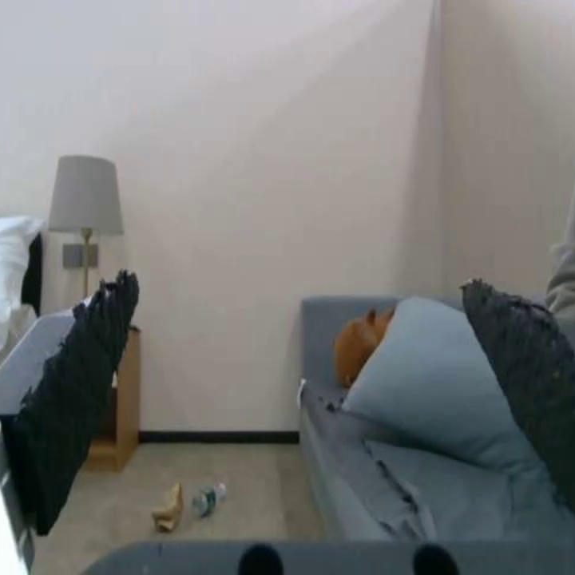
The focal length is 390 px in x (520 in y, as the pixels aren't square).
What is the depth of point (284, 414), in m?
2.047
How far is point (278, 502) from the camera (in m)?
1.464
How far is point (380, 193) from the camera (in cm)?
209.5
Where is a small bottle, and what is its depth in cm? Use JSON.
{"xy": [205, 501], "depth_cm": 136.6}
